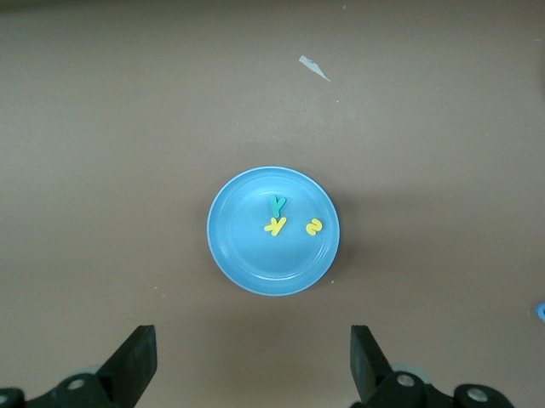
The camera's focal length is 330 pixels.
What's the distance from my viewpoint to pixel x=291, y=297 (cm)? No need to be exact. 53 cm
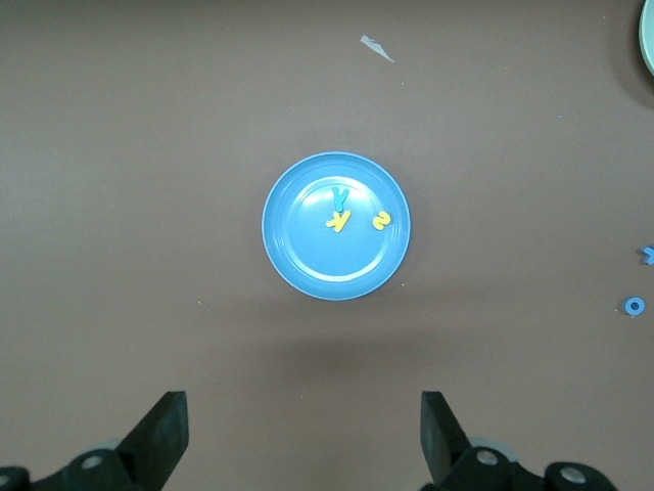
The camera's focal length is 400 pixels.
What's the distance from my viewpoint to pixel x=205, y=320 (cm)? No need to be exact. 57 cm
